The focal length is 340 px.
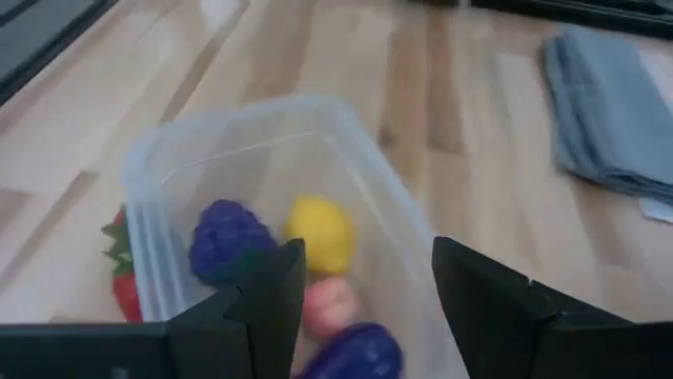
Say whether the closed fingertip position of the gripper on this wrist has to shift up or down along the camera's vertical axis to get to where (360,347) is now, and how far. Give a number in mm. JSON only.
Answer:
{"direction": "down", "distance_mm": 60}

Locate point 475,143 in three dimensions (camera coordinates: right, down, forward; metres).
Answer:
(0.127, -0.045, 0.315)

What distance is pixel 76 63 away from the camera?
1.059 feet

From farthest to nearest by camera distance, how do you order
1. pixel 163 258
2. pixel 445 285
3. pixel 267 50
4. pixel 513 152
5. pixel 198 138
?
pixel 267 50
pixel 513 152
pixel 198 138
pixel 163 258
pixel 445 285

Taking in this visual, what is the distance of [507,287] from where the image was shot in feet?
0.23

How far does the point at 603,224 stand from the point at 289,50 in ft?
1.10

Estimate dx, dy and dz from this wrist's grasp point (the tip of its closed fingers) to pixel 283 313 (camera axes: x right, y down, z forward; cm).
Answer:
(-2.4, 1.0, -2.8)

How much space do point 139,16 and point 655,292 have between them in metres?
0.54

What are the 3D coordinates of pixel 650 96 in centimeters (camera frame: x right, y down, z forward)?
(33.2, -10.2, 36.0)

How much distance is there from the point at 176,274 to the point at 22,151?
0.22 meters

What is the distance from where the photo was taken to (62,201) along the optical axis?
0.785 ft

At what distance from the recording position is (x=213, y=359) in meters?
0.05

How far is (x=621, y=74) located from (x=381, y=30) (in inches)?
10.69

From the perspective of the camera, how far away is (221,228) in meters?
0.19

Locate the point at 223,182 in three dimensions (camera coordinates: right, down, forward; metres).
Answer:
(-0.088, -0.008, 0.263)

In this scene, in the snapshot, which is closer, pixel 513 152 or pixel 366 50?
pixel 513 152

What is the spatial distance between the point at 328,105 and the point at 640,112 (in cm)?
34.3

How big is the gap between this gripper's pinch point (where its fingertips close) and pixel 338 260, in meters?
0.09

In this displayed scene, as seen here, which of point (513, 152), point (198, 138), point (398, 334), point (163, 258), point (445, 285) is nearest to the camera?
point (445, 285)

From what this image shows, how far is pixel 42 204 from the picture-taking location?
0.24 m

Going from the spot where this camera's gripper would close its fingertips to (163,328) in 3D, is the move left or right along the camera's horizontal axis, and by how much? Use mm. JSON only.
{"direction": "left", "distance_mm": 30}

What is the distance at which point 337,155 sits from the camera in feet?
0.71

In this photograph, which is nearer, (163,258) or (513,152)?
(163,258)

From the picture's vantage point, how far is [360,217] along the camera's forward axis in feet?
0.79

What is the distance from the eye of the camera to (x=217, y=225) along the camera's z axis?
0.19 metres

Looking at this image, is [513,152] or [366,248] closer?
[366,248]

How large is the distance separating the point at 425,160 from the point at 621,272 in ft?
0.55
